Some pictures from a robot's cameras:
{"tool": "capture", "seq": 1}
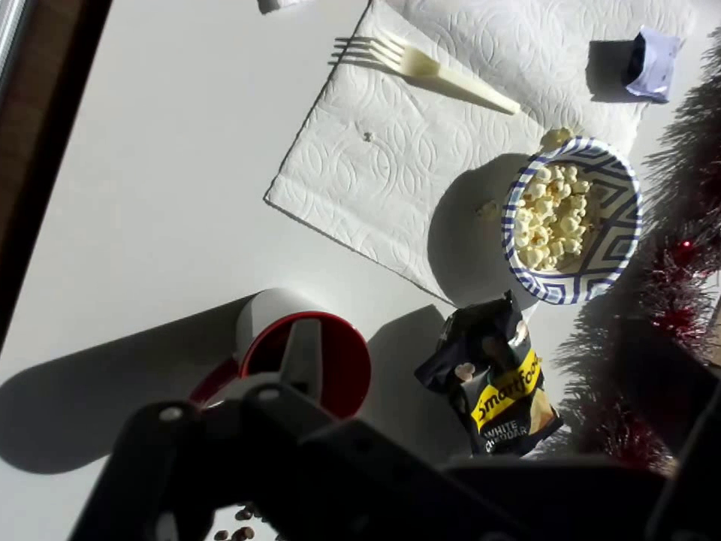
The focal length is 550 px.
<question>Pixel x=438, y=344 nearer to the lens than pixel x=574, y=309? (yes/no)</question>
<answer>yes</answer>
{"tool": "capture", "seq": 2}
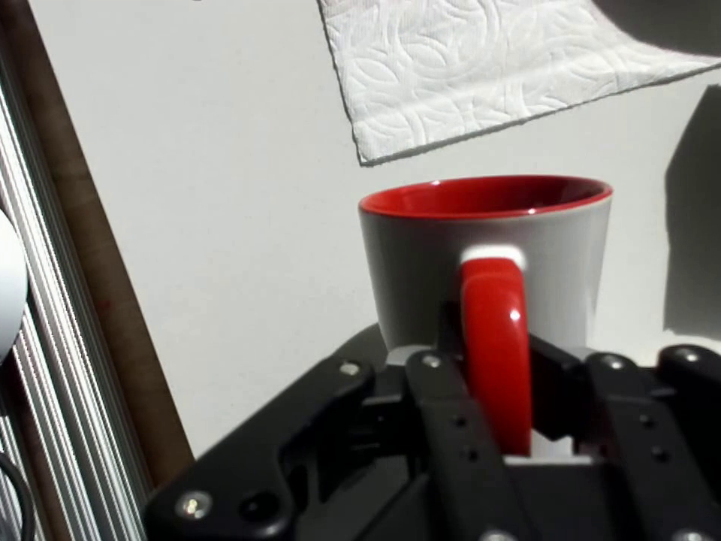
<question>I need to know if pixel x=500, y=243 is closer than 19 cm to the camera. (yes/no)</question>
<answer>yes</answer>
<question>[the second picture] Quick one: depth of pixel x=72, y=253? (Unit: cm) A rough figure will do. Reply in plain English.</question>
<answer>Somewhere near 37 cm.</answer>
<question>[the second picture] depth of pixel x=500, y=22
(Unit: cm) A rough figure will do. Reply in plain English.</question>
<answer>It's 29 cm away.</answer>
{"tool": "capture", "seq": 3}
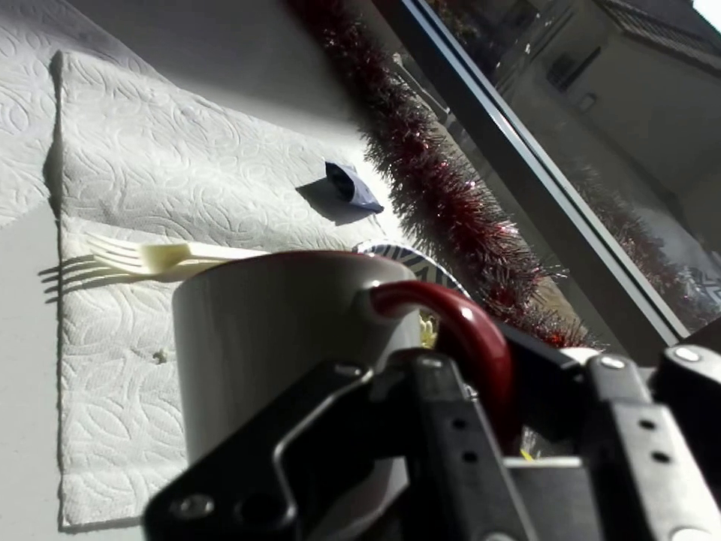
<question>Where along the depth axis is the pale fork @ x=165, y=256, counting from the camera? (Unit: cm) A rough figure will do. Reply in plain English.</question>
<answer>Somewhere near 35 cm.</answer>
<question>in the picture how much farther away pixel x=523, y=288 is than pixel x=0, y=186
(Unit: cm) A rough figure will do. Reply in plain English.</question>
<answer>Around 22 cm deeper.</answer>
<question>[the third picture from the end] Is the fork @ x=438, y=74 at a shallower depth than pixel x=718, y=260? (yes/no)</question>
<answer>yes</answer>
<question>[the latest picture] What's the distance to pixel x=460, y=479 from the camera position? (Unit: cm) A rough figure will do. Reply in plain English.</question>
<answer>I'd estimate 8 cm.</answer>
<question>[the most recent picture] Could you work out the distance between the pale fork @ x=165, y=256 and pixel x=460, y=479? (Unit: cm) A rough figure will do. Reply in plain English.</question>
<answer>Roughly 31 cm.</answer>
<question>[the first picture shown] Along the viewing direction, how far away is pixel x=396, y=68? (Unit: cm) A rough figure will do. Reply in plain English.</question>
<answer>The camera is 45 cm from pixel x=396, y=68.</answer>
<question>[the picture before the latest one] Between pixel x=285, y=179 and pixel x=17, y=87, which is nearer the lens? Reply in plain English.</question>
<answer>That would be pixel x=285, y=179.</answer>
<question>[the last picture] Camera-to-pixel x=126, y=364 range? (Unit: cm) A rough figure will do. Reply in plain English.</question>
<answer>About 30 cm from the camera.</answer>
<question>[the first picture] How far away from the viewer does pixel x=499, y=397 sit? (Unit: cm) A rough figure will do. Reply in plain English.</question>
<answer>Roughly 49 cm from the viewpoint.</answer>
